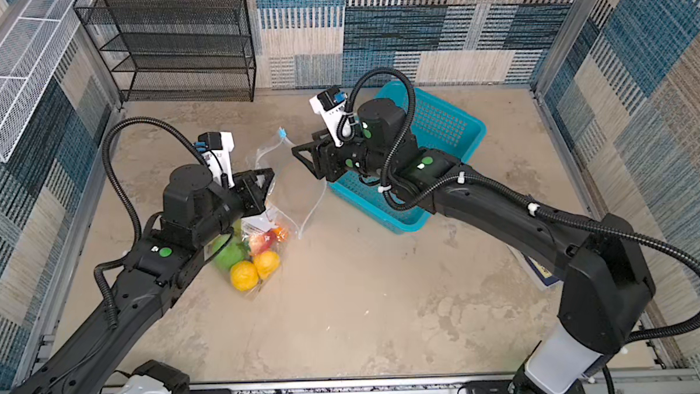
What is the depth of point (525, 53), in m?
1.188
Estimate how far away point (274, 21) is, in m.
1.101
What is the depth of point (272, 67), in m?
1.205
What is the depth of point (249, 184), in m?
0.673
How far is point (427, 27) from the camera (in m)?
1.121
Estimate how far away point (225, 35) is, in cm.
113.2
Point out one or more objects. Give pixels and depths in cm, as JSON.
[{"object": "yellow toy pear", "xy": [244, 273], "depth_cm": 85.3}, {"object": "yellow toy lemon", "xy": [268, 262], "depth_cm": 87.7}, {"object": "black wire mesh shelf", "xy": [169, 35], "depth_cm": 112.4}]
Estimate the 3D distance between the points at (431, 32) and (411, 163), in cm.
61.6
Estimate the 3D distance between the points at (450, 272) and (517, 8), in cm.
65.2
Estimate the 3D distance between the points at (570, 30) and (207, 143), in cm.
93.8
